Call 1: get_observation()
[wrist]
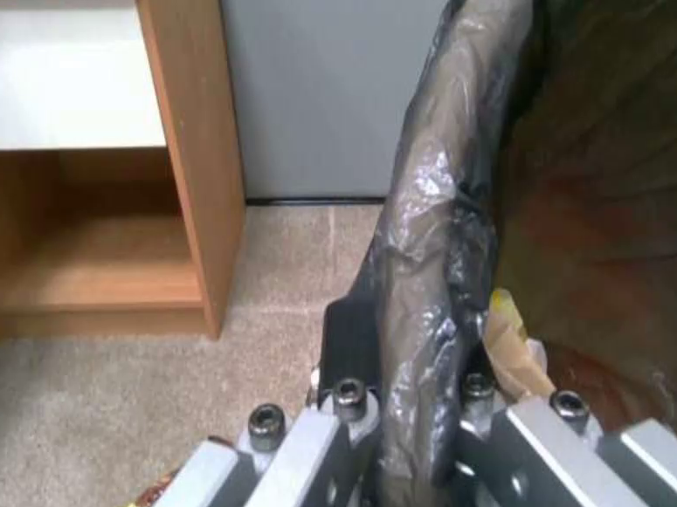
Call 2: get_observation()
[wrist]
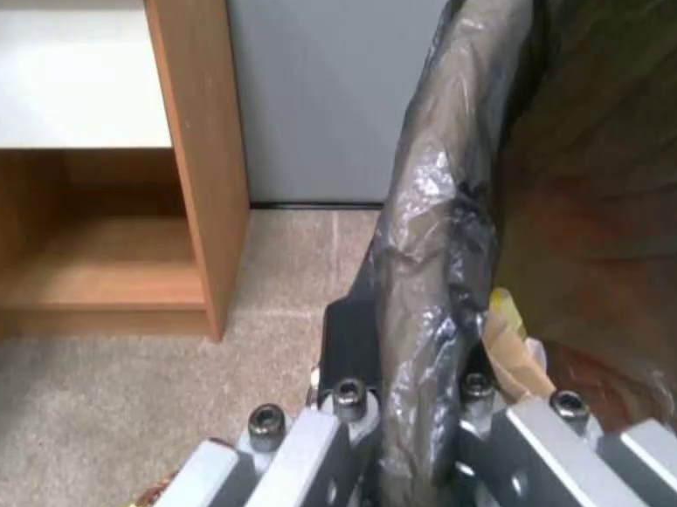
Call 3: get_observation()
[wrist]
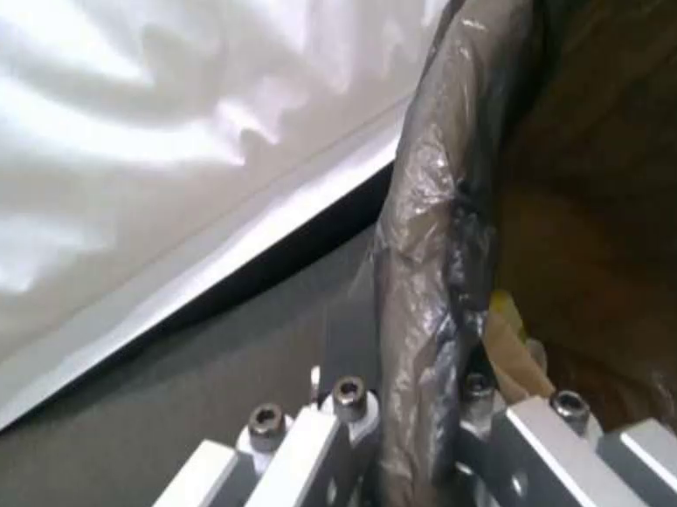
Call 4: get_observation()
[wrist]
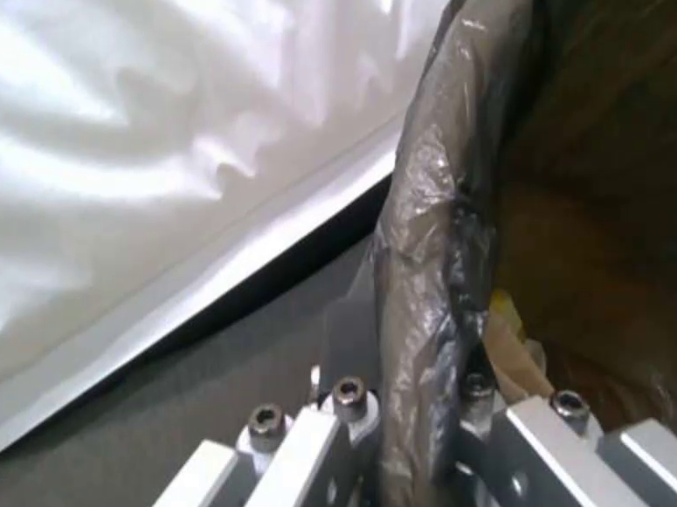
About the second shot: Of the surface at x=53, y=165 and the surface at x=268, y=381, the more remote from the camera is the surface at x=53, y=165.
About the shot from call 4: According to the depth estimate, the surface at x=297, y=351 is 44.2cm from the camera.
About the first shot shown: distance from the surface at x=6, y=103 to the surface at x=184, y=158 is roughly 20.8cm
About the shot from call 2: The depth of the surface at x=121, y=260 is 75.8cm.
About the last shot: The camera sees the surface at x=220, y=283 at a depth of 32.2cm.
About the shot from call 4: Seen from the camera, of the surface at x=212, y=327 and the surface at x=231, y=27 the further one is the surface at x=212, y=327.
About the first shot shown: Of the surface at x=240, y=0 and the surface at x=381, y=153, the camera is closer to the surface at x=240, y=0.
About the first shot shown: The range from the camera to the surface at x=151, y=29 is 49.5cm.
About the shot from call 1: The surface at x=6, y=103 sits 53.1cm from the camera.
